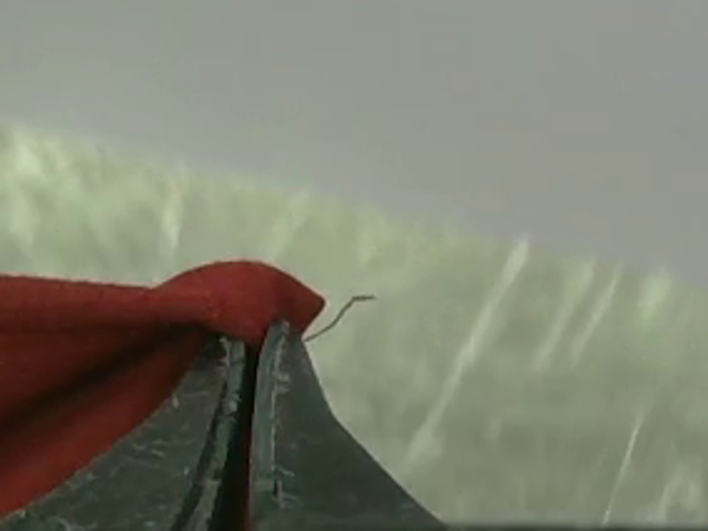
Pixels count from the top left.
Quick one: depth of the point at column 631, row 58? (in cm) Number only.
51.0

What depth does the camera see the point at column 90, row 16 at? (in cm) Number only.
58.0

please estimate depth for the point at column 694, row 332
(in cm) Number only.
65.2

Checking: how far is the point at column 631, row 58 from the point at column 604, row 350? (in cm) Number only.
20.9

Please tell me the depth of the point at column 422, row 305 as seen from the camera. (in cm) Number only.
65.1

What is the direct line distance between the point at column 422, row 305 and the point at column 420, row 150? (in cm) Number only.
10.3

